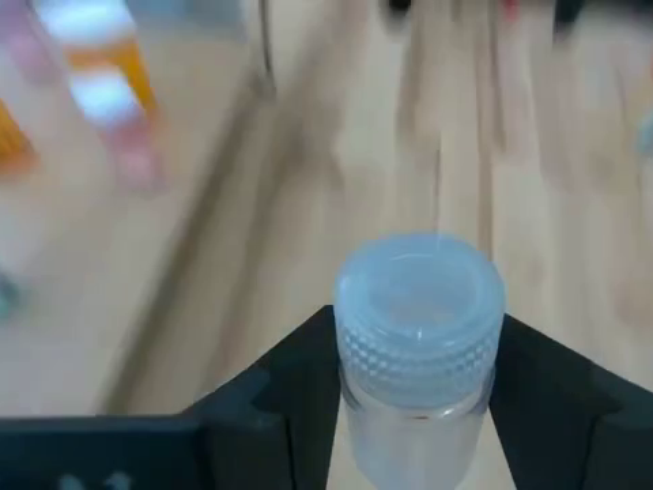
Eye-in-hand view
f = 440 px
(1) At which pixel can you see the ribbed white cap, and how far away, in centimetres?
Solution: (423, 320), 7.0 cm
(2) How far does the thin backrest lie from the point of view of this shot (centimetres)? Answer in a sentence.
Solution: The camera can't see the thin backrest from here.
